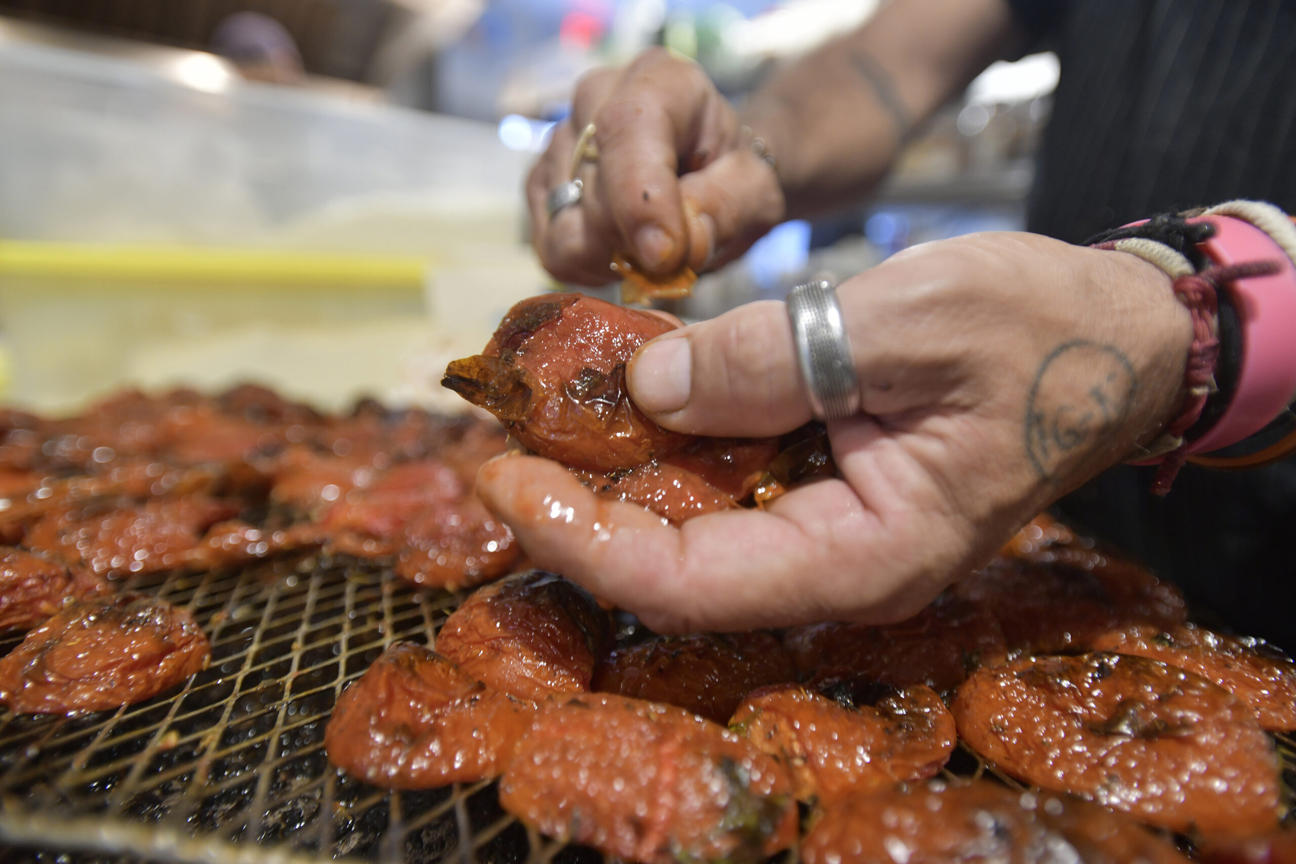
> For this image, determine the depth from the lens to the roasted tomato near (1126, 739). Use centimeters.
14.1
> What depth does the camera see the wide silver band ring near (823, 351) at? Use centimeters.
13.0
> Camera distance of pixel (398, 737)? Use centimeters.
13.9
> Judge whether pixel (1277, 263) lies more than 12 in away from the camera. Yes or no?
no
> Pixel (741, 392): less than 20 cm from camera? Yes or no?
yes
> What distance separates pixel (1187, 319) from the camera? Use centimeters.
14.6
